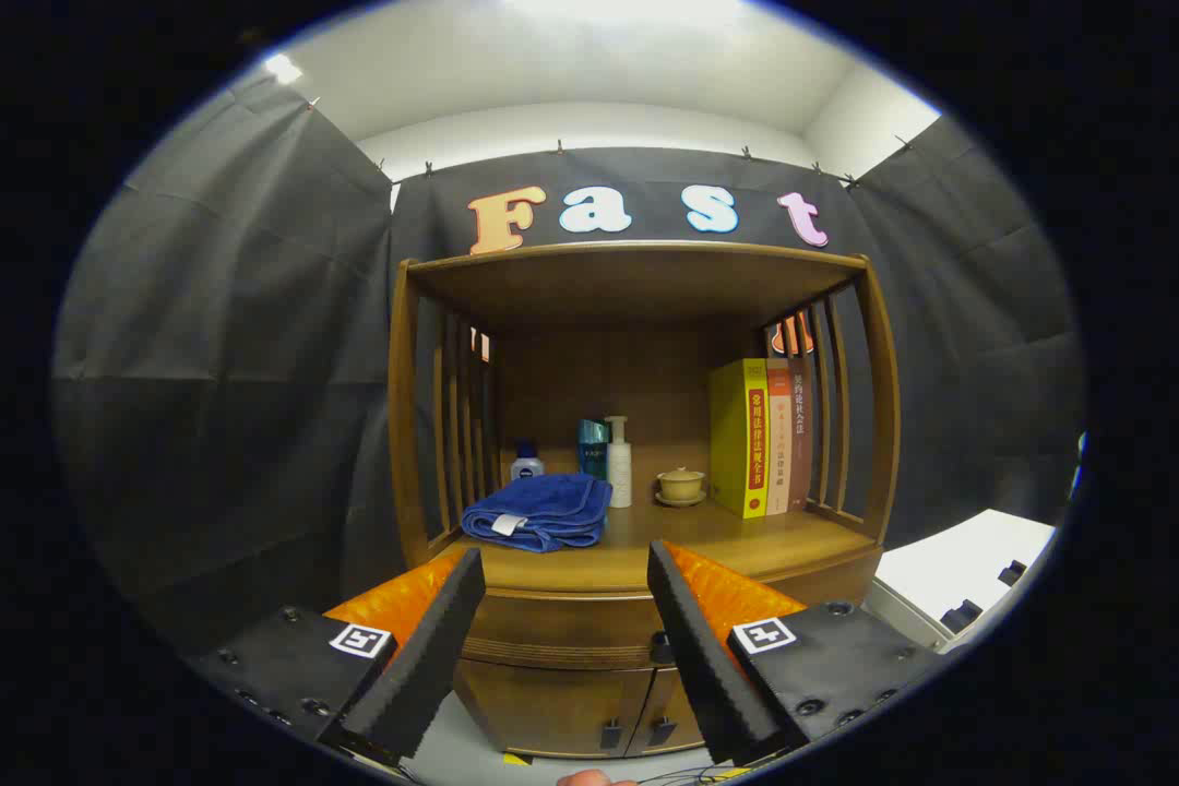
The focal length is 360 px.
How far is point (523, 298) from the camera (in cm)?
49.1
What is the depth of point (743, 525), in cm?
45.4
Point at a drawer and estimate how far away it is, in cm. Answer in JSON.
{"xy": [569, 631], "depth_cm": 29.4}
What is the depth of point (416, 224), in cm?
100.9
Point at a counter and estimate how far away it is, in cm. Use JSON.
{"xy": [722, 542], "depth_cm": 40.8}
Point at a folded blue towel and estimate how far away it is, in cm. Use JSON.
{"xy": [539, 511], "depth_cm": 43.9}
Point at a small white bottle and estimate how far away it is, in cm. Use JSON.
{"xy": [525, 463], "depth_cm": 62.8}
